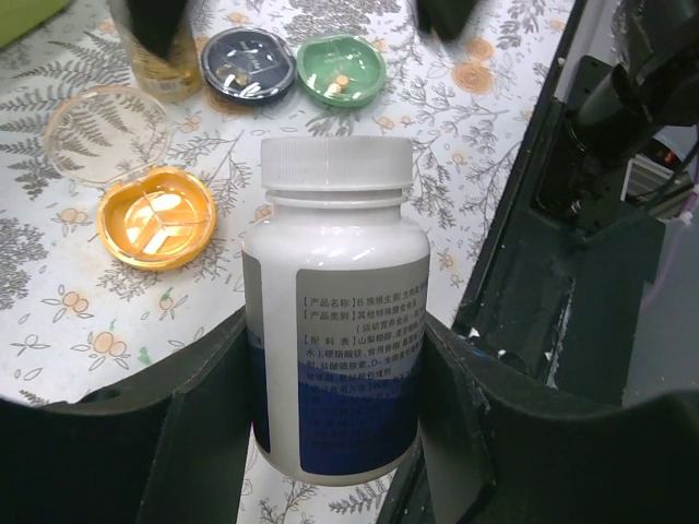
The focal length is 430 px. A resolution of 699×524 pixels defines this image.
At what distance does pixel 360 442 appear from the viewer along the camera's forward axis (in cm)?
10.7

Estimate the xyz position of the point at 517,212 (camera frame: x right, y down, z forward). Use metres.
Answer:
(0.143, -0.044, 0.347)

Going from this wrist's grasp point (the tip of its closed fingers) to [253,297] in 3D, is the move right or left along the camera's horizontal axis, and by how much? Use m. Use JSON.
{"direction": "left", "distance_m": 0.020}

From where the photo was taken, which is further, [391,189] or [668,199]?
[668,199]

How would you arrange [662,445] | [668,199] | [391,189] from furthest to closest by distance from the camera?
[668,199] → [391,189] → [662,445]

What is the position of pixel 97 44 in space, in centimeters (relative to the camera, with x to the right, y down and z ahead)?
(-19.9, -18.1, 34.6)

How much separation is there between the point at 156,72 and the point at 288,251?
0.28 metres

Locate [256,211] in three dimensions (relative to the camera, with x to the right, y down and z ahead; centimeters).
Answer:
(-6.2, -4.0, 31.1)

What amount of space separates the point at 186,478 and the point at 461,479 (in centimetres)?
5.3

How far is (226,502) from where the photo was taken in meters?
0.10

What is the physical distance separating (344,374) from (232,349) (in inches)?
1.14

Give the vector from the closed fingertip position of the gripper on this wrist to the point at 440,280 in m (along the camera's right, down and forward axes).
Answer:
(0.074, -0.008, 0.164)

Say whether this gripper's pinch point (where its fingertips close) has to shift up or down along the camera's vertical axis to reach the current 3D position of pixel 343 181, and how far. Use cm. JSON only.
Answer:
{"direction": "up", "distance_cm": 3.6}

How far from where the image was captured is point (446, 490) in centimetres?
9.5

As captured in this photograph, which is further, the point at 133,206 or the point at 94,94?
the point at 94,94

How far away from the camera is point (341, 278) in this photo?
0.09 m

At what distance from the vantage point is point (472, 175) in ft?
1.16

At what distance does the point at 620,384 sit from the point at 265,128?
327mm

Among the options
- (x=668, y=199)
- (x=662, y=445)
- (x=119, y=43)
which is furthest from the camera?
(x=668, y=199)

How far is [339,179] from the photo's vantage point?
9.4 cm

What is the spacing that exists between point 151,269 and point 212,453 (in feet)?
0.67

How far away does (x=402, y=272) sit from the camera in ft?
0.32

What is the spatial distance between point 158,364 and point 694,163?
19.14 inches

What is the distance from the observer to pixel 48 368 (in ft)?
0.83

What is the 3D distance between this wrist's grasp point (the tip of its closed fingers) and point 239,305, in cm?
15.0

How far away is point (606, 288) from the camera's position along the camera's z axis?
1.091ft

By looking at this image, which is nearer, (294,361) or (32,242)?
(294,361)
